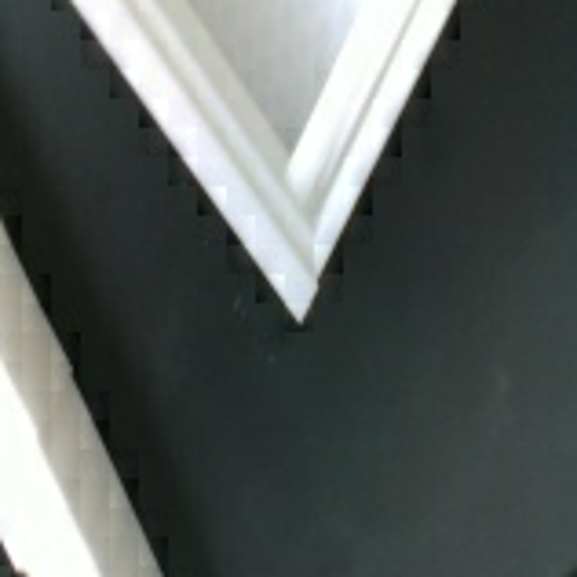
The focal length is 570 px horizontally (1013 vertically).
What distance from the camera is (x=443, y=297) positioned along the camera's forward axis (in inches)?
7.53

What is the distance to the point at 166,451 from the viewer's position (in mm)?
196

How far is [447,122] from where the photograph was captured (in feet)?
0.60

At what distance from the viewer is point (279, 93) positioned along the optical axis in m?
0.18

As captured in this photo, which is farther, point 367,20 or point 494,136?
point 494,136

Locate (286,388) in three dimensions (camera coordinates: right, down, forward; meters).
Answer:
(-0.001, 0.019, 0.194)

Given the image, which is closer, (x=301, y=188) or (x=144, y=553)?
(x=301, y=188)

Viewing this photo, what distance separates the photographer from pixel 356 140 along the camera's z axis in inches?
5.06

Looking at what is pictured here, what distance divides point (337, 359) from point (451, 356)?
0.04 m

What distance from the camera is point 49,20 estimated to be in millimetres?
174

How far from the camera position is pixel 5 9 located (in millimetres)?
173

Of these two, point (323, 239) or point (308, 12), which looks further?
point (308, 12)

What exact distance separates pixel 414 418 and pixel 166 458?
8.5 cm

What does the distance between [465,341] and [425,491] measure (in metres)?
0.03

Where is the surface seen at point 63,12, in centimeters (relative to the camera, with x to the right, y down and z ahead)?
(-6.7, -4.6, 17.4)

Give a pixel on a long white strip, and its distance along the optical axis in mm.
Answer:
(5,436), 160 mm

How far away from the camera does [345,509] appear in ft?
0.66

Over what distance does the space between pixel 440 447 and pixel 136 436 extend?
104mm
